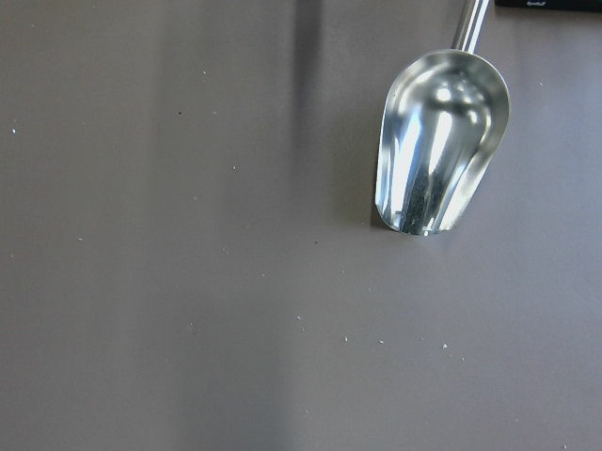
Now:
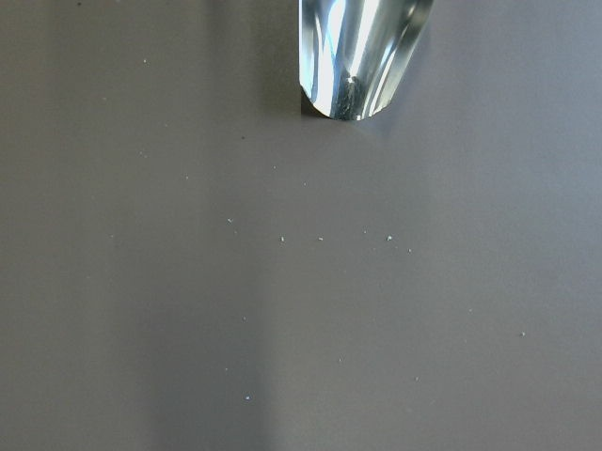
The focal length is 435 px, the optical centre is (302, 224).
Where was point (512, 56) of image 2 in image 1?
[564, 187]
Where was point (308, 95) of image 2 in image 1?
[379, 209]
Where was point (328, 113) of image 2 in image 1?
[396, 227]
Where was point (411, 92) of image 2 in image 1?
[471, 212]
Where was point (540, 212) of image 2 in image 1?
[585, 333]
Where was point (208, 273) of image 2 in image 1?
[275, 366]
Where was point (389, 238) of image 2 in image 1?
[445, 346]
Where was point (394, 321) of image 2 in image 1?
[446, 426]
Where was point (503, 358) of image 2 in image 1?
out of view
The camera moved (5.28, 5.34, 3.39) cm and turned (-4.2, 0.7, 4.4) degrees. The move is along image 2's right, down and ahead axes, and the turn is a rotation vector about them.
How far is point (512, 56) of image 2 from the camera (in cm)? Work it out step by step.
In image 1: (564, 187)
Lens distortion: small
Corrected for the turn = (564, 187) rotated by (4.2, -0.7, -4.4) degrees = (555, 135)
Disparity in y = 135 - 56 = 79 px
Pixels from centre = 135 - 224 = -89 px
Depth = (focal length * move down - pixels from centre * move ahead) / disparity = (435 * 5.34 - (-89) * 3.39) / 79 = (2322.9 - (-301.71)) / 79 = 2624.61 / 79 = 33.2 cm
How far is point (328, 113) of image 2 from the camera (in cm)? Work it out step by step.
In image 1: (396, 227)
Lens distortion: small
Corrected for the turn = (396, 227) rotated by (4.2, -0.7, -4.4) degrees = (389, 188)
Disparity in y = 188 - 113 = 75 px
Pixels from centre = 188 - 224 = -36 px
Depth = (focal length * move down - pixels from centre * move ahead) / disparity = (435 * 5.34 - (-36) * 3.39) / 75 = (2322.9 - (-122.04)) / 75 = 2444.94 / 75 = 32.6 cm
